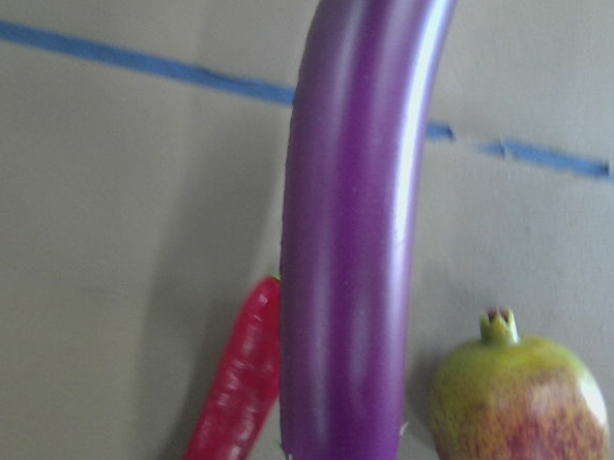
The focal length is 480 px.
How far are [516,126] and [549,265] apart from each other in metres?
0.082

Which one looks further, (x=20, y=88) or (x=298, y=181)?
(x=20, y=88)

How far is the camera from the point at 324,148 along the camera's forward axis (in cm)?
11.3

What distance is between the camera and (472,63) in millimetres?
277

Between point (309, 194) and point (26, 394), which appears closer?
point (309, 194)

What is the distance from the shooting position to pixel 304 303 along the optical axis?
0.119 metres

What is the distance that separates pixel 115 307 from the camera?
0.236 meters

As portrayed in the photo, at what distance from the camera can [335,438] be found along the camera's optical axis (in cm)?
12.0

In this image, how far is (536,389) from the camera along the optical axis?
191 millimetres

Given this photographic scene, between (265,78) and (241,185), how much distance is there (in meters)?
0.059

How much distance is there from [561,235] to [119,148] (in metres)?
0.248

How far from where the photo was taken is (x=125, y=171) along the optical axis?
0.794 ft

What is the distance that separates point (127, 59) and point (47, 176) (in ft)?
0.235

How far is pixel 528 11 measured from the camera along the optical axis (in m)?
0.285

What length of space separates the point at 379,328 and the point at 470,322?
16.6 centimetres

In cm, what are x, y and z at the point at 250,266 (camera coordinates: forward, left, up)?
(24.8, 2.9, -1.9)

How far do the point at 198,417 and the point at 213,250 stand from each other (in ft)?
0.272

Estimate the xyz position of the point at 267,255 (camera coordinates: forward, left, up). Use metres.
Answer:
(0.250, 0.020, -0.013)

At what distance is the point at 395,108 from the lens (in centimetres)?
11.3

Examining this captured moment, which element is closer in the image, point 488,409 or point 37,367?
point 488,409

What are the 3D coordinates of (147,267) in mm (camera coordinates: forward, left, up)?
(240, 80, -19)

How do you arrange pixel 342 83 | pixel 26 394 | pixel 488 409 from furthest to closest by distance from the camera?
pixel 26 394 > pixel 488 409 > pixel 342 83

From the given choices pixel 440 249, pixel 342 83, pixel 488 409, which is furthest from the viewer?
pixel 440 249
